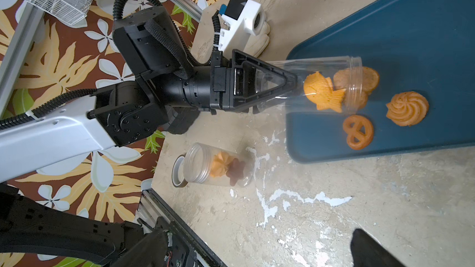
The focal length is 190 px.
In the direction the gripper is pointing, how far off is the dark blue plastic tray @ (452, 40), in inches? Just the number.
7.3
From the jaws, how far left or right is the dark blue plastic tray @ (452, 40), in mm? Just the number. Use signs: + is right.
232
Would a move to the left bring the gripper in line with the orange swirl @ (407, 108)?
No
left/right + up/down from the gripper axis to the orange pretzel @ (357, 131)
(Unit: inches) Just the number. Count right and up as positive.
5.6, -1.1
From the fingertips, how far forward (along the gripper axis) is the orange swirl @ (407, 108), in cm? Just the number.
15.4
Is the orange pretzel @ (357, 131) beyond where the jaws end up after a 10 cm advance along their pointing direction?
Yes
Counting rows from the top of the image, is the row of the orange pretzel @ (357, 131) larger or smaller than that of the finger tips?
Smaller
